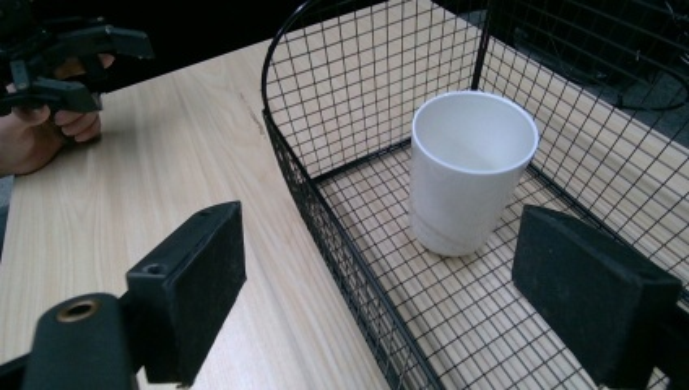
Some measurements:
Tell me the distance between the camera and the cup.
18.7 centimeters
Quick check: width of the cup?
6.3 centimeters
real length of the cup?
11.4 centimeters
